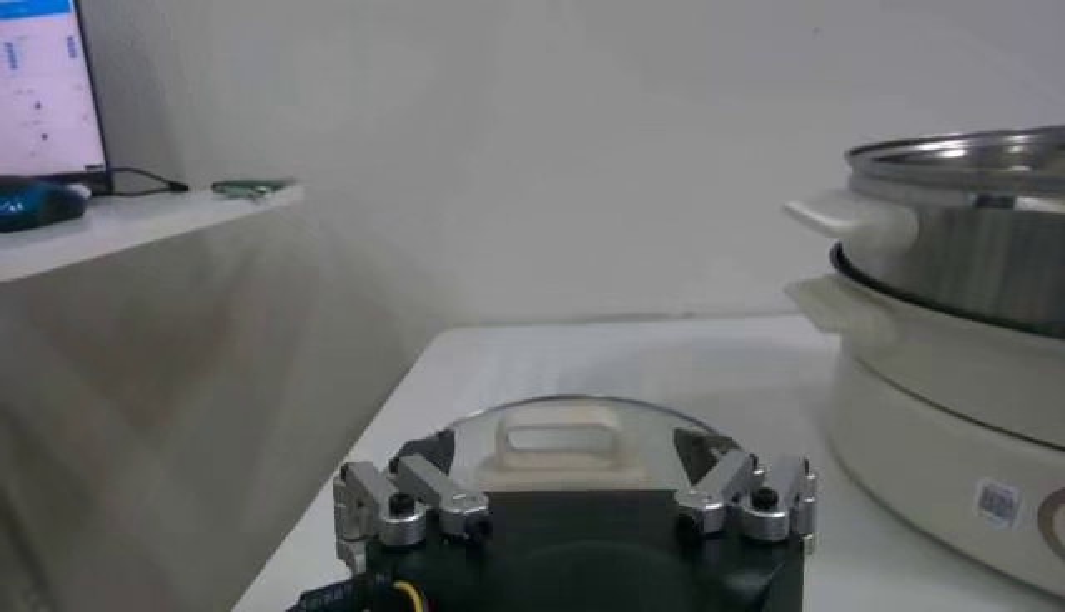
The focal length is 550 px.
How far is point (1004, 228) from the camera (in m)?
0.25
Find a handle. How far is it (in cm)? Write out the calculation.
Pixel: (874, 227)
Edge pixels: (787, 204), (913, 239)
Apparent span = sqrt((913 - 787)^2 + (239 - 204)^2) = 131 px
Real span: about 7.7 cm
Distance from the camera = focal length * real span / apparent span = 550 * 7.7 / 131 = 32.3 cm
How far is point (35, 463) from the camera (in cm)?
89.9
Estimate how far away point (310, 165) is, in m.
0.69
